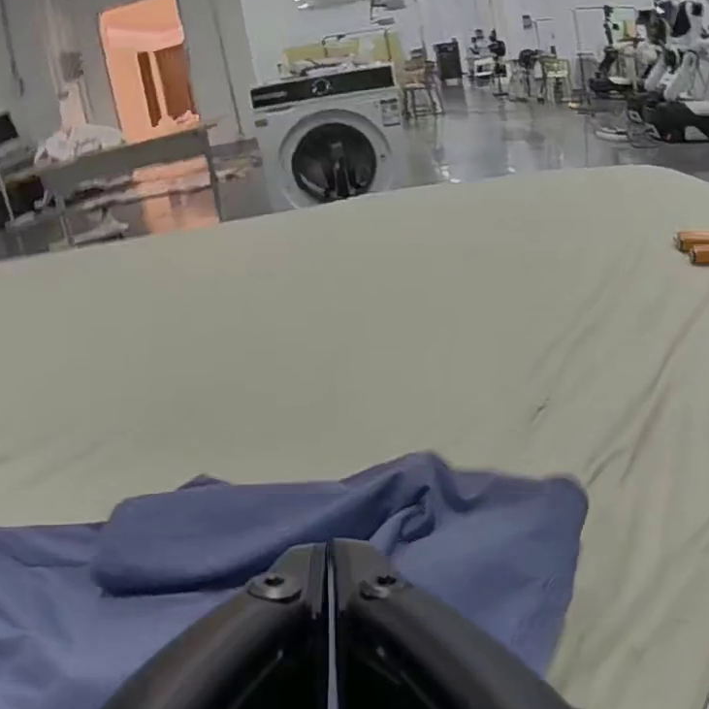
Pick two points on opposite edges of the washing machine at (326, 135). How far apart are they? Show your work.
Actual size ≈ 58.6 cm
Endpoints: (260, 148), (402, 122)
Size in the image = √((402 − 260)² + (148 − 122)²) = 144 px
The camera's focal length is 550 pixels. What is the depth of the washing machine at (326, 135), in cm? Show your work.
Depth = focal length × actual size / size in the image = 550 × 58.6 / 144 = 223.8 cm
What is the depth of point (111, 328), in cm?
70.4
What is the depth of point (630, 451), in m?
0.34
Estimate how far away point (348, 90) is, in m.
2.08
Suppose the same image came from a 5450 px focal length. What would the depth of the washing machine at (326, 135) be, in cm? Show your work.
Depth = focal length × actual size / size in the image = 5450 × 58.6 / 144 = 2217.8 cm
